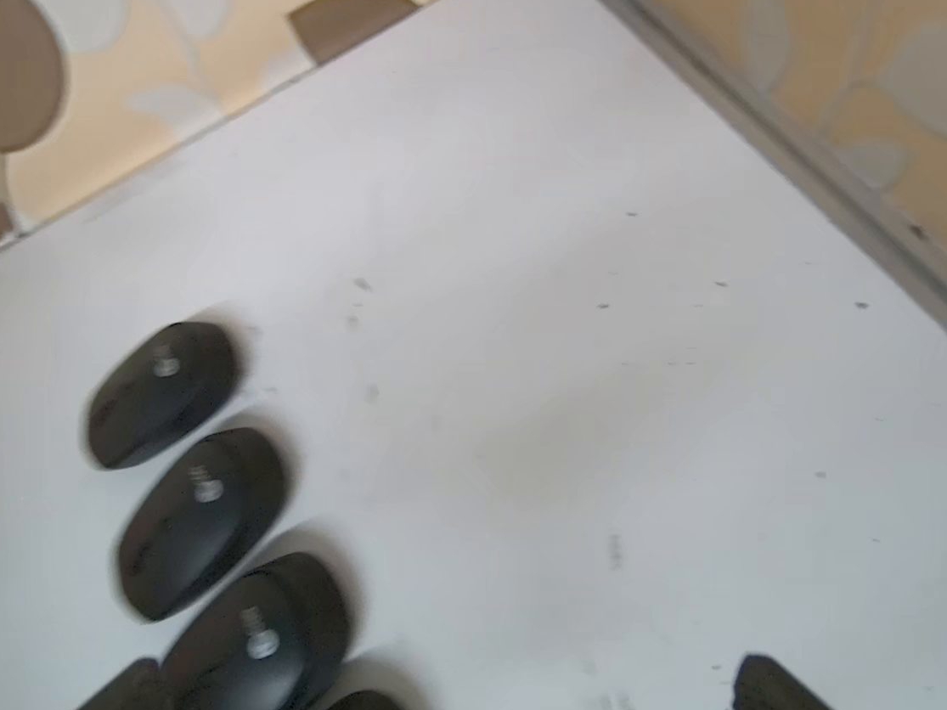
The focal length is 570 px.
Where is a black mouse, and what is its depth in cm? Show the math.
Pixel: (213, 502)
Edge pixels: (157, 483), (239, 559)
Apparent span = sqrt((239 - 157)**2 + (559 - 483)**2) = 112 px
True span ~ 5.5 cm
Depth = focal length * true span / apparent span = 570 * 5.5 / 112 = 28.0 cm
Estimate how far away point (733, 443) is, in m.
0.252
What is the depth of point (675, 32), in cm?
38.2
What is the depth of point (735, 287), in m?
0.283
